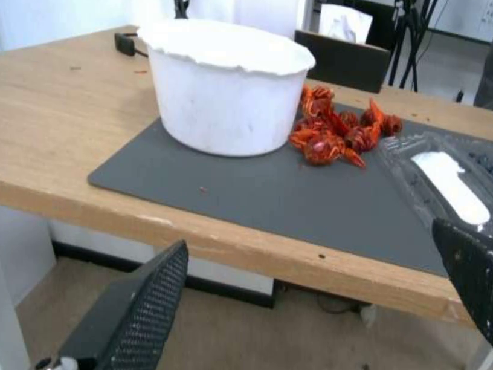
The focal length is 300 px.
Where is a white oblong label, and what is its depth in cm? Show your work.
Position in the image: (451, 186)
Opposite edges: (427, 152), (486, 222)
Size in the image = sqrt((486 - 427)^2 + (222 - 152)^2) = 92 px
Actual size ≈ 11.7 cm
Depth = focal length * actual size / size in the image = 300 * 11.7 / 92 = 38.2 cm
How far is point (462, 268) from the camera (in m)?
0.098
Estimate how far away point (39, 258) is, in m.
1.176
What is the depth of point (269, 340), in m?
1.129
